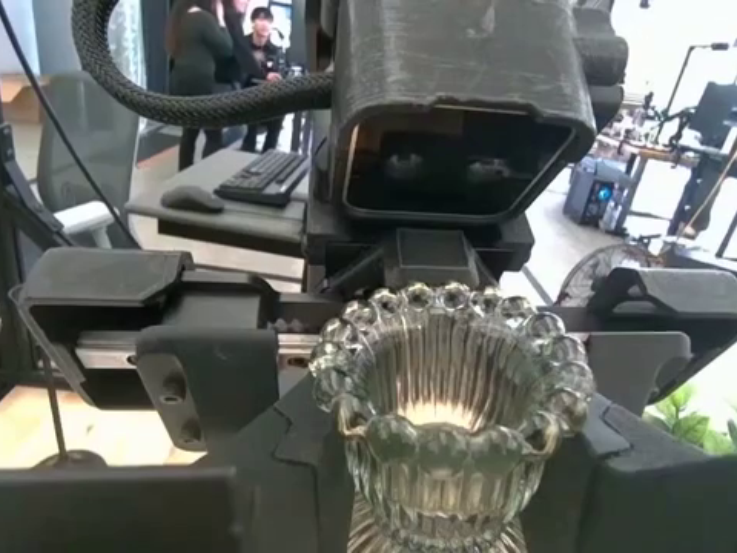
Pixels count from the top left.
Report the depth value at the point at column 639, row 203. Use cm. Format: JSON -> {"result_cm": 446.3}
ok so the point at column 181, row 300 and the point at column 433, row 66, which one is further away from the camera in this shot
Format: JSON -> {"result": "point at column 181, row 300"}
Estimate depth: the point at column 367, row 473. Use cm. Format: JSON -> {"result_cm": 7.1}
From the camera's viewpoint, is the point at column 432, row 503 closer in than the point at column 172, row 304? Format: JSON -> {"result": true}
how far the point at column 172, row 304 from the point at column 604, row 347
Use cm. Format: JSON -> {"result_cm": 9.9}
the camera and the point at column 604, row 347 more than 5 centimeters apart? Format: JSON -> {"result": true}
